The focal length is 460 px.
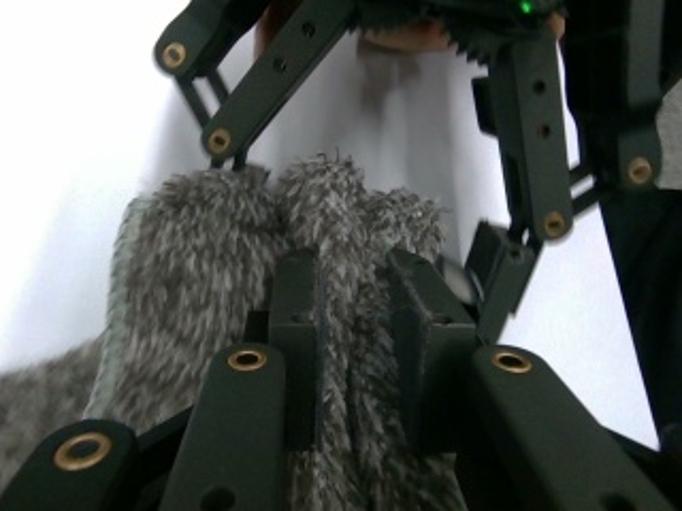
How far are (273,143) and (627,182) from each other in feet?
0.363

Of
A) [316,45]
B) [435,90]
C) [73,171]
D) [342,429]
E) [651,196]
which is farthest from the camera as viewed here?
[651,196]

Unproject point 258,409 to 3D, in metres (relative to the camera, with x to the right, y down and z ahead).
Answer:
(-0.010, 0.018, 0.055)

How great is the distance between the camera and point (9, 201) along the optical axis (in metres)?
0.145

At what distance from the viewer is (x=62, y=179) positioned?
0.497ft

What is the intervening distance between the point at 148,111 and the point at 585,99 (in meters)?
0.141

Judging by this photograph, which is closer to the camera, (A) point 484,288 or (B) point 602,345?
(A) point 484,288

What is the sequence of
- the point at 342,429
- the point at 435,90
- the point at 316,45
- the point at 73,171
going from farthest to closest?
the point at 435,90 > the point at 73,171 > the point at 316,45 > the point at 342,429

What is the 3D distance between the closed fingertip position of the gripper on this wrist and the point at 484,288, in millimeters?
39

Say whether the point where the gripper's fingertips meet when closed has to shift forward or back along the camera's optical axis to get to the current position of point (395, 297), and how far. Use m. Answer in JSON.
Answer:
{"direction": "back", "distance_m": 0.028}

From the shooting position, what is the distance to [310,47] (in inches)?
4.17

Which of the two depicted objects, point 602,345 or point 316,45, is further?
point 602,345

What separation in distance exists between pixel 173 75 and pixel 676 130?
1.310 m

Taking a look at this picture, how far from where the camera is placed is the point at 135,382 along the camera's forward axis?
82 millimetres

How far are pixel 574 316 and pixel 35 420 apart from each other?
0.162m

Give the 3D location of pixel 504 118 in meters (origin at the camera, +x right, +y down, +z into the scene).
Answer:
(0.039, -0.033, 0.114)

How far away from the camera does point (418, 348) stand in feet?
0.235

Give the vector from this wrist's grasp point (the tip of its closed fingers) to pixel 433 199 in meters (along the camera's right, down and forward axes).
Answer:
(0.032, -0.028, 0.058)

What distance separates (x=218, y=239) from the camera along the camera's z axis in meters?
0.090

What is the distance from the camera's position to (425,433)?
0.073 metres

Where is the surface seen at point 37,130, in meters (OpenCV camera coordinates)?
(-0.108, -0.044, 0.156)

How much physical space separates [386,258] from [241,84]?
0.180 feet

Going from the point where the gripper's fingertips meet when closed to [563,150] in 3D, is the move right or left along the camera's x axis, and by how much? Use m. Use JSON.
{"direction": "right", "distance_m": 0.051}

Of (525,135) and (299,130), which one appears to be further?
(299,130)

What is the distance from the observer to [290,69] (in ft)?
0.352

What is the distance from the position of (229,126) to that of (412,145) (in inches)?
3.44

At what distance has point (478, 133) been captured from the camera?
0.186m
